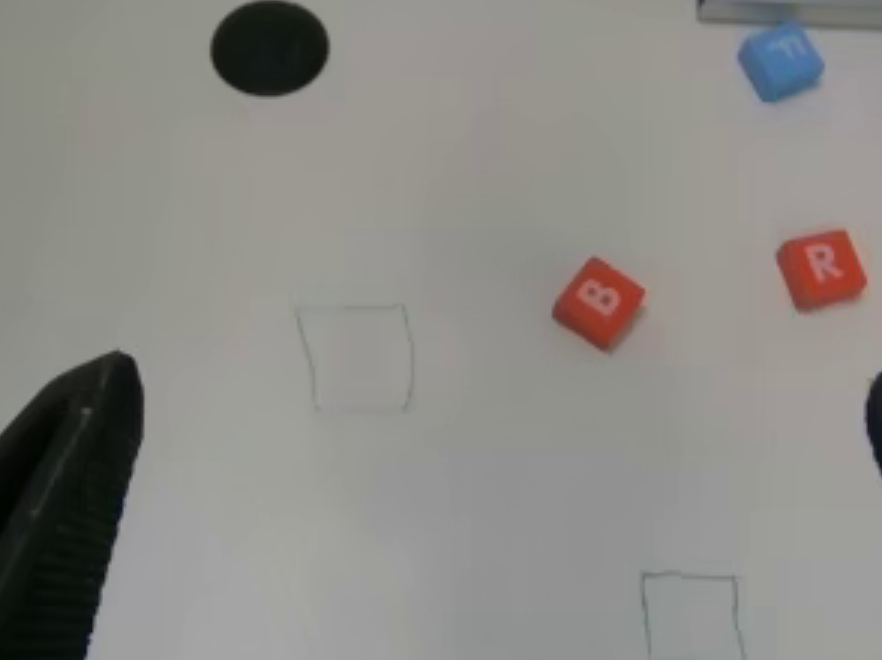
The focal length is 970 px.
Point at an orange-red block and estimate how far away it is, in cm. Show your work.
Location: (823, 274)
Edge pixels: (786, 283), (856, 256)
Size in pixels = sqrt((856 - 786)^2 + (283 - 256)^2) = 75 px
True size: about 3.3 cm
Distance = focal length * true size / size in pixels = 970 * 3.3 / 75 = 42.7 cm
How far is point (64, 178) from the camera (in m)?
0.453
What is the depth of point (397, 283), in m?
0.442
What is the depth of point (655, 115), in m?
0.474
